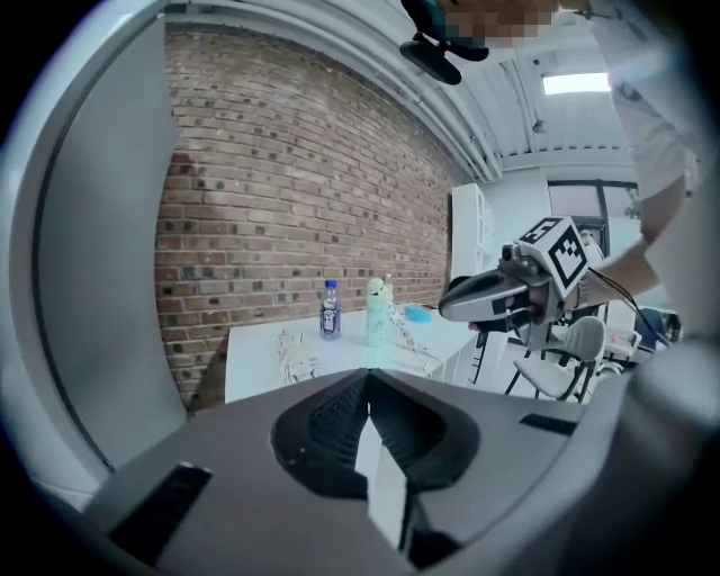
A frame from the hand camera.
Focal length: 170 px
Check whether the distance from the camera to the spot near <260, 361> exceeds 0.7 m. No.
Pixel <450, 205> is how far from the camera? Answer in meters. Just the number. 1.66
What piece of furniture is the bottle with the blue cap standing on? The bottle with the blue cap is standing on a white table.
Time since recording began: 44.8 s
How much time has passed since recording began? 44.8 seconds
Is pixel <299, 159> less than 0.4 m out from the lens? No.
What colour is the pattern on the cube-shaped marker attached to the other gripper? The marker has a black and white pattern.
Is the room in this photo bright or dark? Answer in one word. Bright
